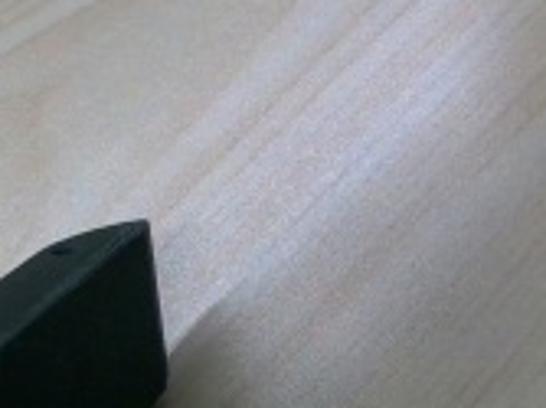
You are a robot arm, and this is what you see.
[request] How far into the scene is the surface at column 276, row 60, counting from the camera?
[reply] Looks like 12.3 cm.
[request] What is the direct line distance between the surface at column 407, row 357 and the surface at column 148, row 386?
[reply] Best guess: 3.3 cm.
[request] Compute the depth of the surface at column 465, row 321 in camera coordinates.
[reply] 9.6 cm, roughly.
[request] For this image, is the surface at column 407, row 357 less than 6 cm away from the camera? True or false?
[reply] False.
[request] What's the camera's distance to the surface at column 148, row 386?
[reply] About 8.8 cm from the camera.
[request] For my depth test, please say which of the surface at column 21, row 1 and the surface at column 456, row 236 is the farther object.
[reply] The surface at column 21, row 1 is the farther one.
